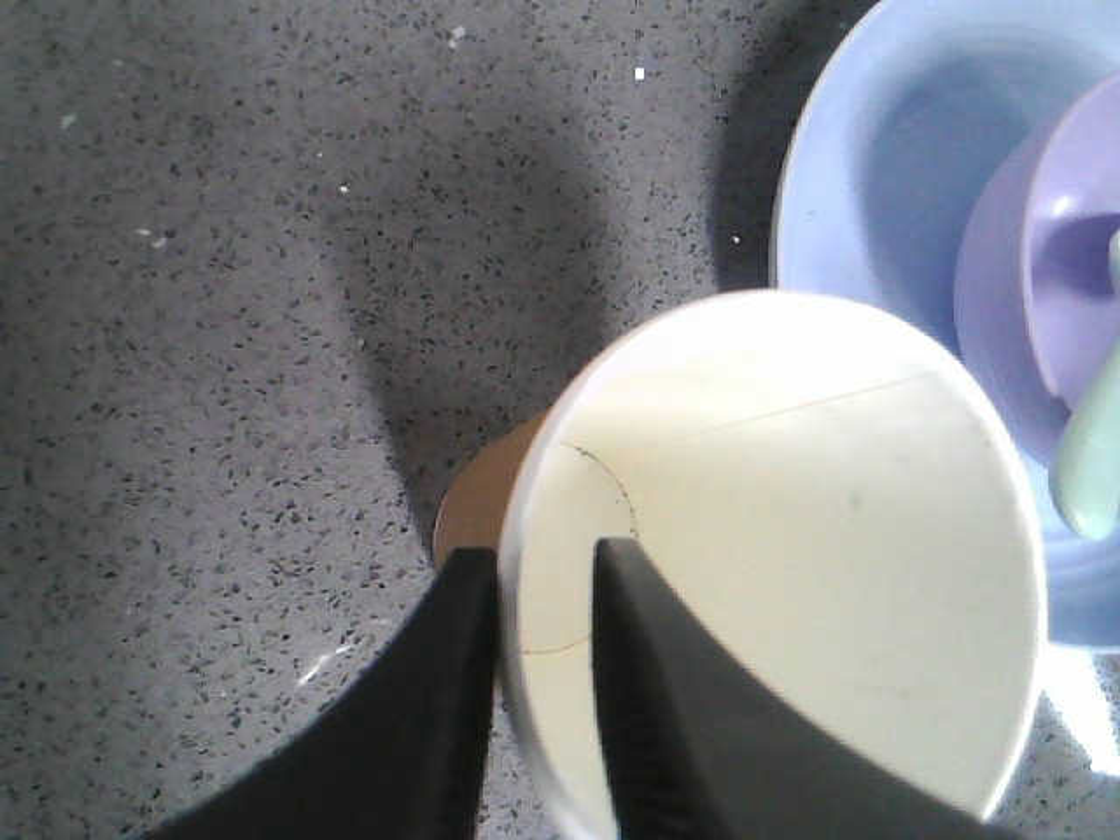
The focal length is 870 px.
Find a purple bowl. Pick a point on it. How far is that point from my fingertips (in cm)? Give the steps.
Where the fingertips would meet: pixel (545, 600), depth ≈ 12.0 cm
Purple bowl: pixel (1008, 296), depth ≈ 23.3 cm
Ahead = object depth - fingertip depth = 23.3 - 12.0 = 11.3 cm
Right of the fingertips ≈ 12.3 cm
Down from the fingertips ≈ -5.3 cm
Straight-line distance = √(ahead² + right² + down²) = √(11.3² + 12.3² + (-5.3)²) = 17.5 cm
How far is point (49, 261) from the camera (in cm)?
21.8
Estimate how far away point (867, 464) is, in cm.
14.9
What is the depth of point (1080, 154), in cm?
27.0
